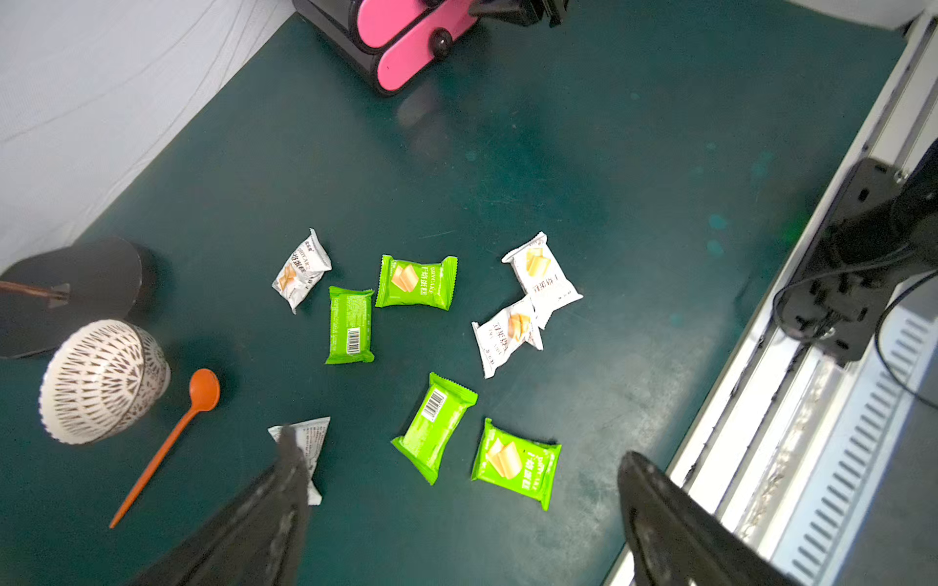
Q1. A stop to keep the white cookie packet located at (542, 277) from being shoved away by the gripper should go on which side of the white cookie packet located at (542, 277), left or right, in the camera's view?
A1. right

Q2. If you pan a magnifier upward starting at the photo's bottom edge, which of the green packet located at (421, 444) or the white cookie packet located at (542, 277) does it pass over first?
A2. the green packet

